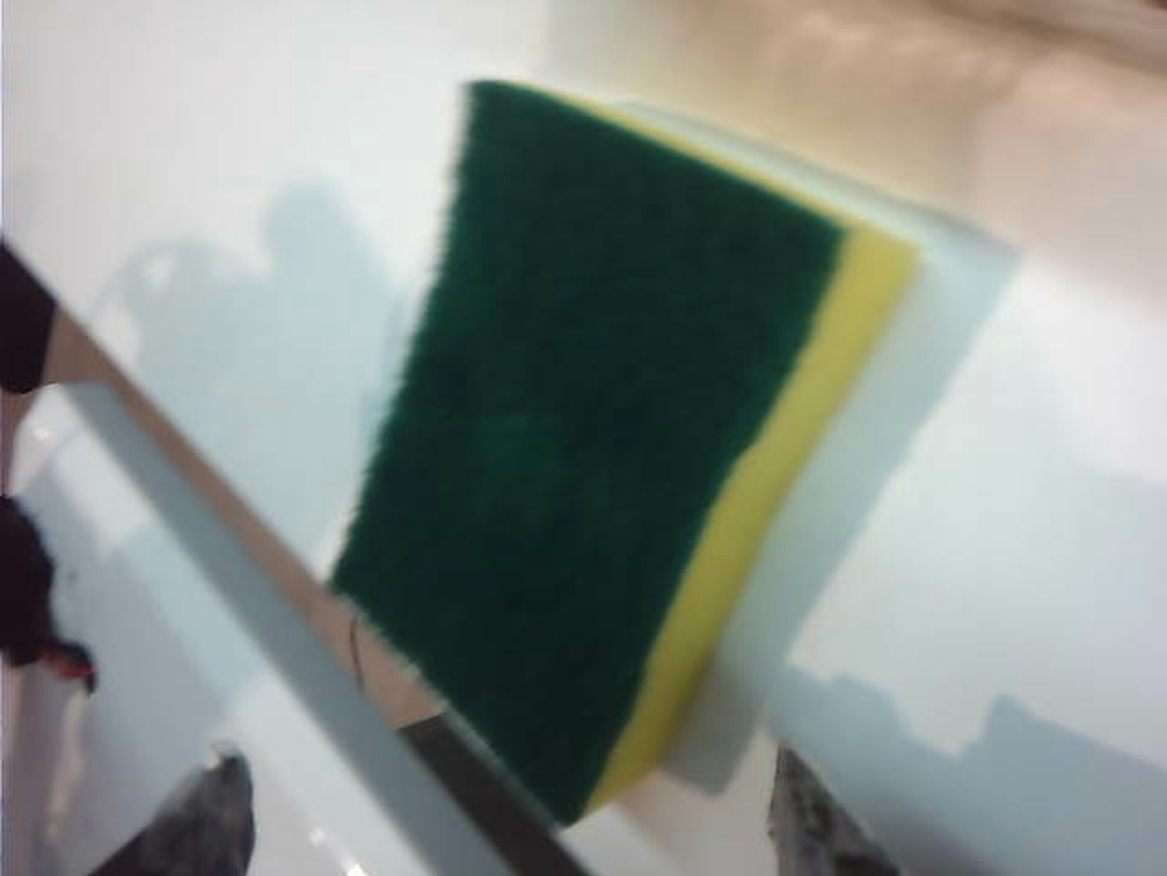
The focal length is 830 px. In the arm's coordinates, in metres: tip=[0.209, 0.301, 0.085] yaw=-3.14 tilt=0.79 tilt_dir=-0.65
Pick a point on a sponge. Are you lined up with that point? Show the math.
Sponge: pixel (602, 513)
Spot straight below the gripper: (712, 656)
Offset right in the image ~ -0.011 m
Offset up in the image ~ 0.023 m
Image right, in the arm's axes = (cos(yaw), sin(yaw)) = (cos(-3.14), sin(-3.14)) = (-1.000, -0.002)
Image up, in the arm's axes = (-sin(yaw), cos(yaw)) = (0.002, -1.000)
Move = offset right * image right + offset up * image up = -0.011 * (-1.000, -0.002) + 0.023 * (0.002, -1.000) = (0.011, -0.023) m
New position = tip + move = (0.209, 0.301) + (0.011, -0.023) = (0.220, 0.278) m
Length of the move = sqrt(0.011**2 + (-0.023)**2) = 0.025 m
Lined up (within 0.02 m)? 0.025 >= 0.02, so no
